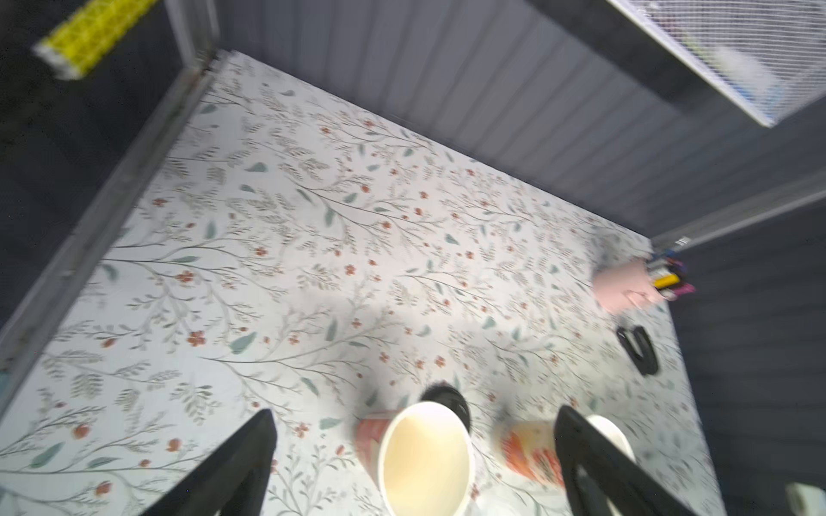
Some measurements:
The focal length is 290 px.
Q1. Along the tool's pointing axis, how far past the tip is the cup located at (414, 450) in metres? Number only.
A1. 0.112

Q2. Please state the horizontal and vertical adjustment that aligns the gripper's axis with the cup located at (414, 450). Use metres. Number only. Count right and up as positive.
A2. (0.003, -0.199)

